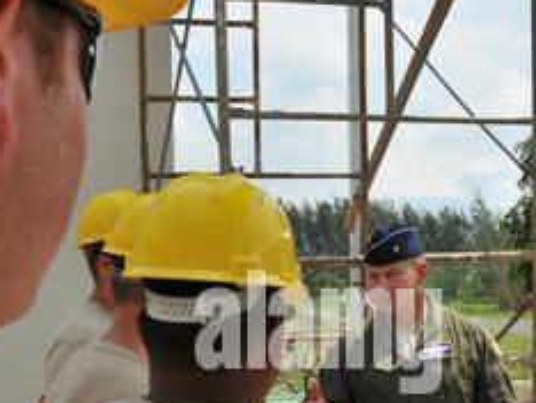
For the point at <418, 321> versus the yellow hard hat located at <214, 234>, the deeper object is the point at <418, 321>.
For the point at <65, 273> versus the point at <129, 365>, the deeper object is the point at <65, 273>.
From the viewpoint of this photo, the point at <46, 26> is 111 centimetres away.
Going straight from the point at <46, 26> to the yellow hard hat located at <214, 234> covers 68 centimetres.
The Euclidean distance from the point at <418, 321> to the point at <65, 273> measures 164 centimetres.
